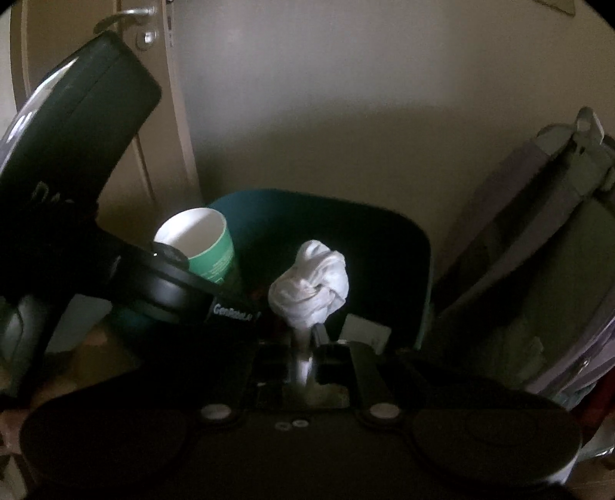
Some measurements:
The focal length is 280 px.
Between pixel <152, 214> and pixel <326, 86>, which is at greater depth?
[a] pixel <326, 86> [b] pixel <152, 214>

b

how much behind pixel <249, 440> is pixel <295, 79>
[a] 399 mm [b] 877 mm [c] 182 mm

a

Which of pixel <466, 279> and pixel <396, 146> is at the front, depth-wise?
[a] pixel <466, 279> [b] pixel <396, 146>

a

